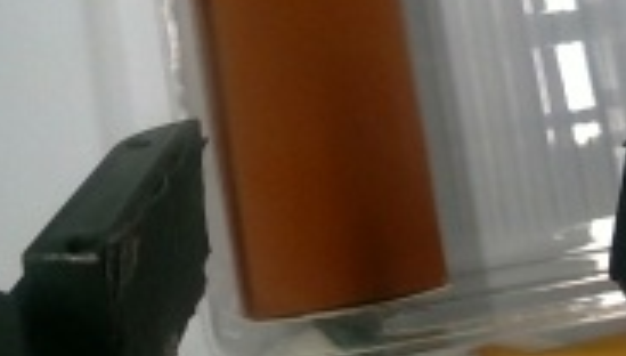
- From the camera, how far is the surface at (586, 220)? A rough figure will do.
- ~0.23 metres
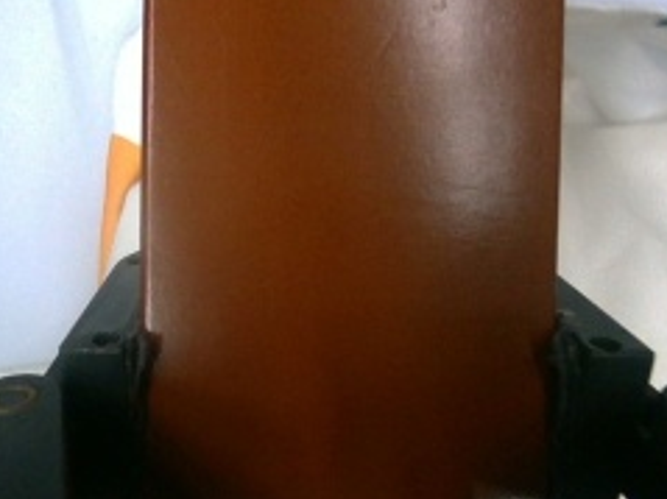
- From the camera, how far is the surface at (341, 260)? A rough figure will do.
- ~0.08 metres
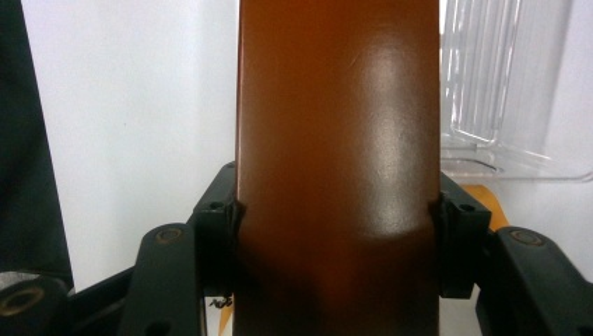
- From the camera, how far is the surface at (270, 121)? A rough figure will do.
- ~0.08 metres
